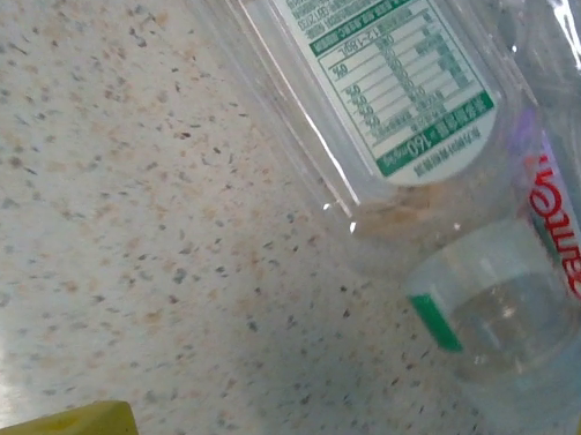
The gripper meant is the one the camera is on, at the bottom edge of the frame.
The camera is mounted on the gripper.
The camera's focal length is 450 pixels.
the bottle at (x=402, y=118) up/down from approach axis (gripper frame):
6 centimetres up
approach-axis distance from the gripper tips to the bottle at (x=402, y=118):
3 centimetres
